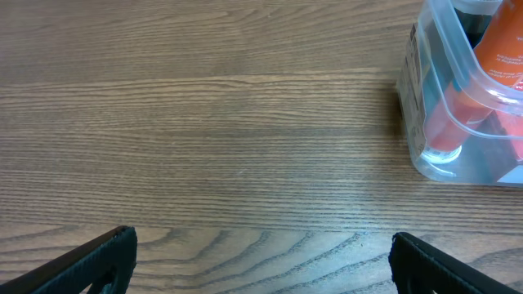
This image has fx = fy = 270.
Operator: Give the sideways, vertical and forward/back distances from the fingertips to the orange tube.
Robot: right: 4.5 inches; up: 2.3 inches; forward: 2.5 inches
